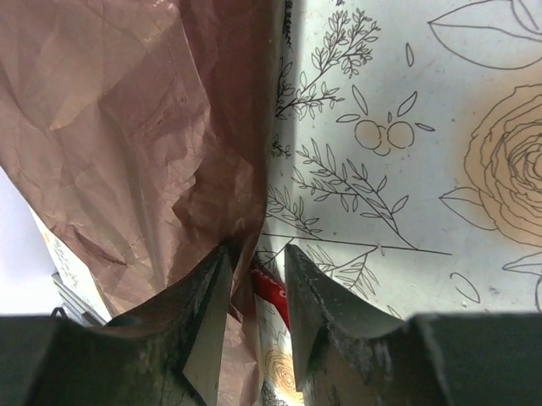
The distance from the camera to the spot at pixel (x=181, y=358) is 2.2 in.
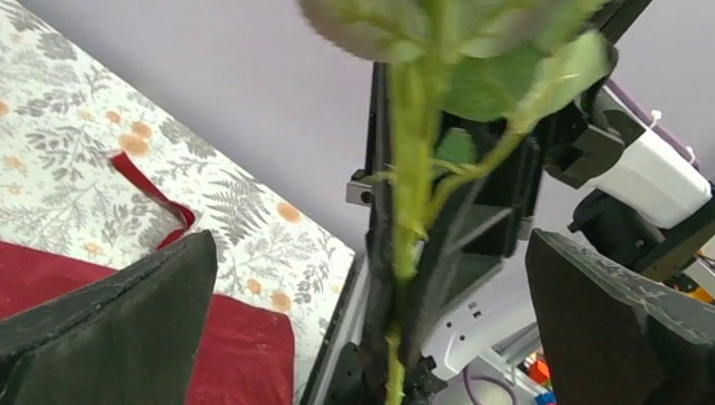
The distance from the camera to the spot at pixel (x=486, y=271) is 8.2 in.
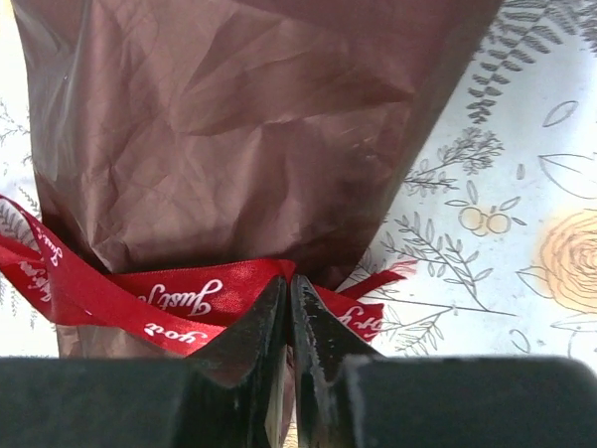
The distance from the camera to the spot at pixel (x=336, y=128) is 5.7 in.
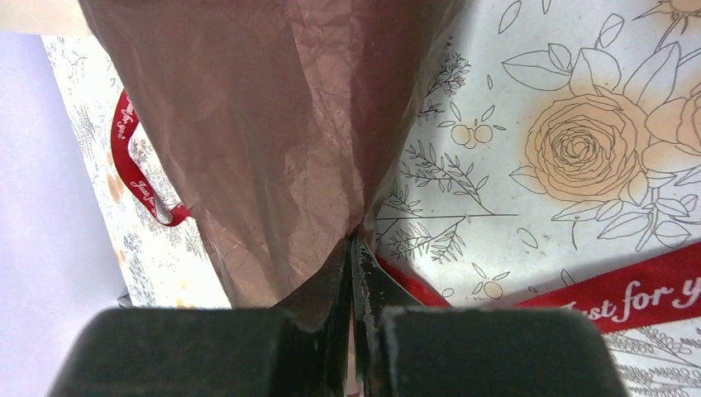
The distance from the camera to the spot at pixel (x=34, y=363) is 25.5 in.
